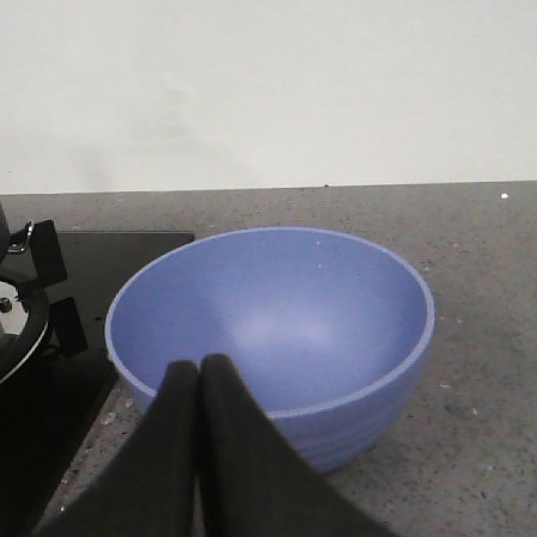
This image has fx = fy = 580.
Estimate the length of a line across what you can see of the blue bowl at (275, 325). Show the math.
Real size: about 14.8 cm
Edge pixels: (128, 280), (415, 381)
Size in the image = sqrt((415 - 128)^2 + (381 - 280)^2) = 304 px
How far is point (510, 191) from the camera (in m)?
0.505
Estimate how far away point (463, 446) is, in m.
0.278
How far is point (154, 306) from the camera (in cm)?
31.6
